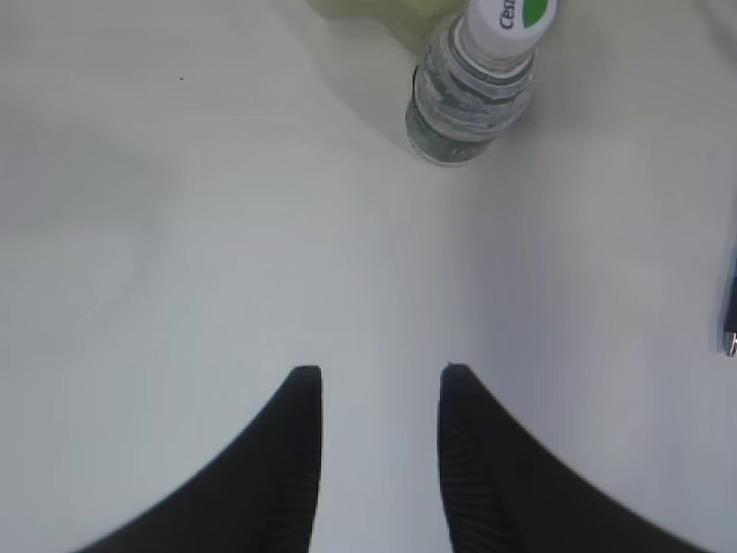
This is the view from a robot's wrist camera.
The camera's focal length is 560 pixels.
What direction, left or right, puts the gripper in line with the bottle near (472, 83)?
right

Along the line the hand is pointing, how far ahead of the fingertips does the bottle near (472, 83) lie?
~17.1 centimetres

